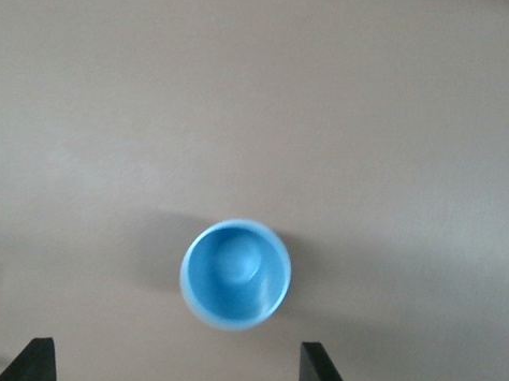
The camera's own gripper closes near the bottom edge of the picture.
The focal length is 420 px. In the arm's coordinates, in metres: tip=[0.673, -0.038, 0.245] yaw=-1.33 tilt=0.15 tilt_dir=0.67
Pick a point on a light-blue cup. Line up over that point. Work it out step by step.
Light-blue cup: at (235, 273)
Spot straight below the gripper: (209, 285)
Gap right in the picture ≈ 0.025 m
Gap up in the picture ≈ 0.009 m
Picture right, in the arm's axes = (cos(yaw), sin(yaw)) = (cos(-1.33), sin(-1.33)) = (0.238, -0.971)
Picture up, in the arm's axes = (-sin(yaw), cos(yaw)) = (0.971, 0.238)
Move = gap right · picture right + gap up · picture up = 0.025 · (0.238, -0.971) + 0.009 · (0.971, 0.238) = (0.015, -0.022) m
Goal = tip + move = (0.673, -0.038) + (0.015, -0.022) = (0.688, -0.060) m
Length of the move = √(0.015² + (-0.022)²) = 0.027 m
Lined up to begin with (within 0.02 m)? 0.027 ≥ 0.02, so no
